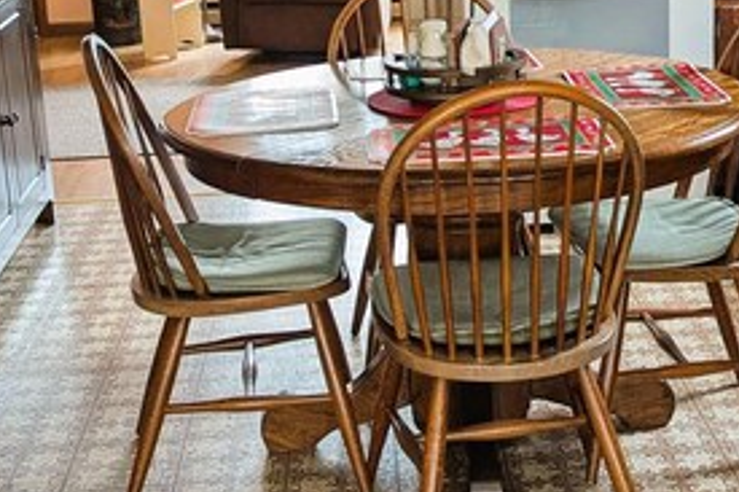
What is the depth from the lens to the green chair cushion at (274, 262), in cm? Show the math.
Edges: (188, 251), (347, 247)
Actual size across the view ≈ 33.0 cm
Apparent size = √((347 − 188)² + (251 − 247)²) = 159 px
Focal length ≈ 1590 px
Distance from the camera = focal length × actual size ÷ apparent size = 1590 × 33.0 ÷ 159 = 330.0 cm
